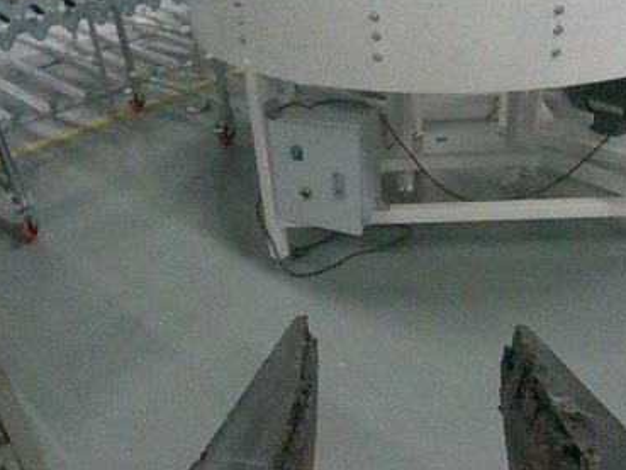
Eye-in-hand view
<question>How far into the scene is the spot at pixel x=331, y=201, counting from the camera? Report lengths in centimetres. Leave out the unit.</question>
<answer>178.9</answer>
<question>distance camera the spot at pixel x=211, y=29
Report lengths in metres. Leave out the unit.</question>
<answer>1.750</answer>
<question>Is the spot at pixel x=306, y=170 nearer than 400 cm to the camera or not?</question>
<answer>yep</answer>
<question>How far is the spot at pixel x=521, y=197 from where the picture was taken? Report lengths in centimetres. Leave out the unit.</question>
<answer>210.8</answer>
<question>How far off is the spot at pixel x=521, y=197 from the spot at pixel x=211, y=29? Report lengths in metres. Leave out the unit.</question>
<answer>1.071</answer>
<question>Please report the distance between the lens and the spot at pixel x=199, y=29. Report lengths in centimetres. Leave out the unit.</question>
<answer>182.1</answer>
